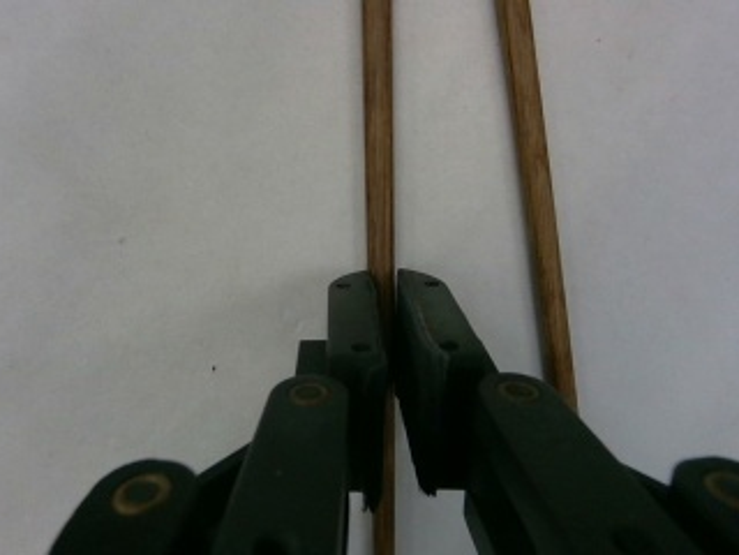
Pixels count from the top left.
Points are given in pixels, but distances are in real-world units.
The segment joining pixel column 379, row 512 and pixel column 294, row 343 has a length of 0.043 m.
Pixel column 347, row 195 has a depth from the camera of 0.109 m.
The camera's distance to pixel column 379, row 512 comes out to 0.113 m.
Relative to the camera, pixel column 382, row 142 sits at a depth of 0.108 m.
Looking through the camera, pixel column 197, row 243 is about 0.107 m away.
